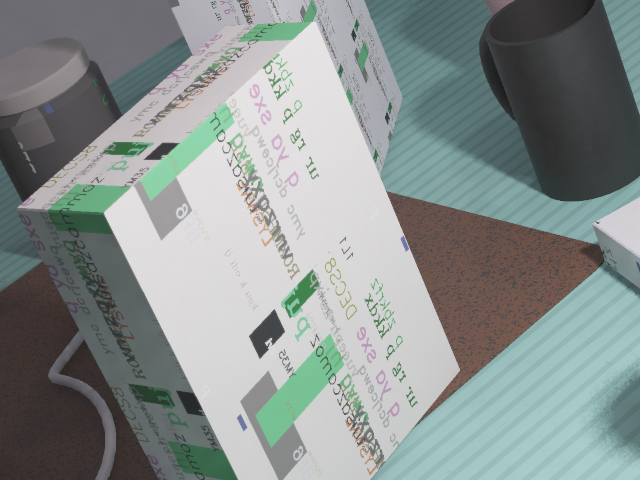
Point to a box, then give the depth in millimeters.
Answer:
(245, 270), 821 millimeters

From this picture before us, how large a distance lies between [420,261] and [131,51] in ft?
9.474

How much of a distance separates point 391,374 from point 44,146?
0.365 metres

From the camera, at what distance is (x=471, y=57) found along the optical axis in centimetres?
126.4

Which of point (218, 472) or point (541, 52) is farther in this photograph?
point (541, 52)

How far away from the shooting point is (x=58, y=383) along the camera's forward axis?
3.560 ft

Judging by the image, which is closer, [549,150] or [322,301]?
[322,301]

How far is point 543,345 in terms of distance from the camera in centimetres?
93.9

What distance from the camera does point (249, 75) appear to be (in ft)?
2.696

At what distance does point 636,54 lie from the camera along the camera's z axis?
1.175 m

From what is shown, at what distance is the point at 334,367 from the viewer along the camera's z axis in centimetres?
87.0

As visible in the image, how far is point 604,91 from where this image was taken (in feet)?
3.334

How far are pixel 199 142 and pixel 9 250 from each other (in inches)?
20.24

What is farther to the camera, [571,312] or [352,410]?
[571,312]

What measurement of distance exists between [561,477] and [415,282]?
0.129 metres

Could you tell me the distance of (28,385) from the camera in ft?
3.618

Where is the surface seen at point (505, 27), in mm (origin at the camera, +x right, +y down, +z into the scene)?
(107, -122, 1050)

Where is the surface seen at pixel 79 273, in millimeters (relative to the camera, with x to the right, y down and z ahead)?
(-105, 15, 795)
